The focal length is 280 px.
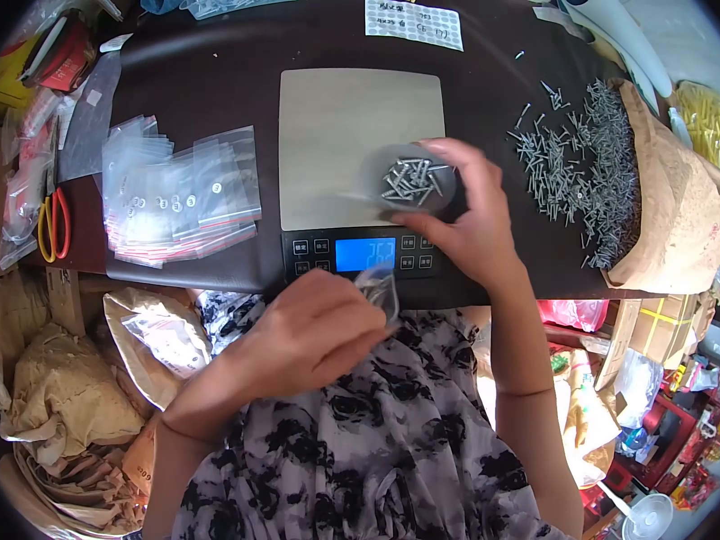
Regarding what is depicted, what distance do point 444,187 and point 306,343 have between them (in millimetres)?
170

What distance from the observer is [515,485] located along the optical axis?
15.0 cm

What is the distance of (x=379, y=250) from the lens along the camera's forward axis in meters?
0.28

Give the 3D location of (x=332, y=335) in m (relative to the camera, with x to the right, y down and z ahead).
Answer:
(-0.016, 0.037, 0.154)

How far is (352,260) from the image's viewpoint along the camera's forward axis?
0.905 feet

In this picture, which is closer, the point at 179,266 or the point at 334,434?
the point at 334,434

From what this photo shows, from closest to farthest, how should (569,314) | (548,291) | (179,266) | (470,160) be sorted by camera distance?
1. (470,160)
2. (179,266)
3. (548,291)
4. (569,314)

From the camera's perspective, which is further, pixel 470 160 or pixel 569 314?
pixel 569 314

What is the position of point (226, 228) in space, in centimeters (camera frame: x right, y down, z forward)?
(-13.9, -4.2, 26.3)

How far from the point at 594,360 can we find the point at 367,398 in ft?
2.35

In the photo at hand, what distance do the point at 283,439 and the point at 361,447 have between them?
69 mm

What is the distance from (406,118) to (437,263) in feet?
0.50

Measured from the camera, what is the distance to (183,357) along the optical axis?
398 mm

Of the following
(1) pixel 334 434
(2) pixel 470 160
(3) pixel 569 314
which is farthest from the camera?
(3) pixel 569 314

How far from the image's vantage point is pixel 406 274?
290mm

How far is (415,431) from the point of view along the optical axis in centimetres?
22.3

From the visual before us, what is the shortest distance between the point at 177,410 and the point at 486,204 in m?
0.35

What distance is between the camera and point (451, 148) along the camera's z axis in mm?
181

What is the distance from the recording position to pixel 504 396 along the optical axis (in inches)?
11.31

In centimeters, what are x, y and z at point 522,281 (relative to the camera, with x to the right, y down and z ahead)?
(14.6, 1.0, 21.8)

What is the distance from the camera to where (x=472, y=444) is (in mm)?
204

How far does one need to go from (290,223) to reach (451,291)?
0.21 m
